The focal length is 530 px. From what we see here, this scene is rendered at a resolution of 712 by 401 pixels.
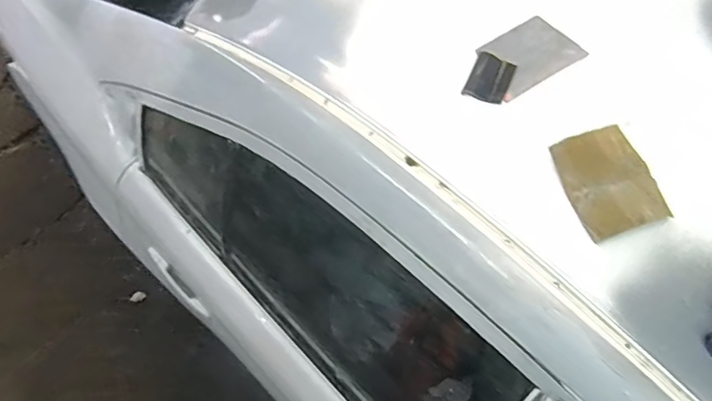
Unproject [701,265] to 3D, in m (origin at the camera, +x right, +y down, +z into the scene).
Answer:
(0.401, 0.075, 0.575)

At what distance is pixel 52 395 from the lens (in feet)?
6.32

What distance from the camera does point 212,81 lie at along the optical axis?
34.11 inches

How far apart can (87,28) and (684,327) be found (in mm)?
1190

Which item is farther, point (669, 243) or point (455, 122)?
point (455, 122)

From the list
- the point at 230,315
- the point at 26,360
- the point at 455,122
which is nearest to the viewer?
the point at 455,122

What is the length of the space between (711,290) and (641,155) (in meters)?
0.18

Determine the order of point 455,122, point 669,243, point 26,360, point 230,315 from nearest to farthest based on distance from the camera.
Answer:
point 669,243 < point 455,122 < point 230,315 < point 26,360

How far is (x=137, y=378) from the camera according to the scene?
195.5 centimetres

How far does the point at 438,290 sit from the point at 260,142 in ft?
1.13

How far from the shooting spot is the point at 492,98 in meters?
0.70

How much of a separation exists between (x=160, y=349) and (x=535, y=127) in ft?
5.70

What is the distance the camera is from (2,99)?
2.47 m

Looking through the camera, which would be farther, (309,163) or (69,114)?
(69,114)

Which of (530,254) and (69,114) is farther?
(69,114)

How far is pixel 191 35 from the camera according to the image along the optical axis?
90.7 cm

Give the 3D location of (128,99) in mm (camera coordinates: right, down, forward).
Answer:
(-438, -195, 1074)

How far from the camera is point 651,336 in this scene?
1.911 feet

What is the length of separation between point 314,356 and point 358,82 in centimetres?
49.9

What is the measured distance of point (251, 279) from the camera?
1008mm

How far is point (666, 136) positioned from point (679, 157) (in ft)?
0.11

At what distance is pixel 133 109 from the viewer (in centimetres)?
107.1

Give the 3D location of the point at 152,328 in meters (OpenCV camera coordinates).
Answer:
(-0.746, 0.473, 2.020)
